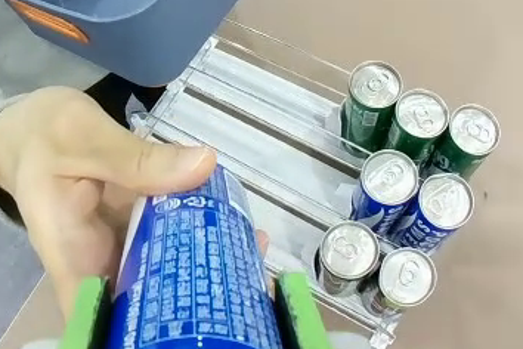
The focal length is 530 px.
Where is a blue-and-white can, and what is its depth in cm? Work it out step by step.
Pixel: (389, 182)
Edges: (359, 177), (407, 202)
Apparent size = sqrt((407 - 359)^2 + (202 - 177)^2) = 54 px
Physical size ≈ 4.8 cm
Distance from the camera = focal length * physical size / apparent size = 530 * 4.8 / 54 = 47.1 cm
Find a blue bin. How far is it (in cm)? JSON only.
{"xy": [139, 17], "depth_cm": 34.8}
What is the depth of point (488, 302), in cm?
51.2
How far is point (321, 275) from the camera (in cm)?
51.2
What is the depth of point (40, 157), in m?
0.235
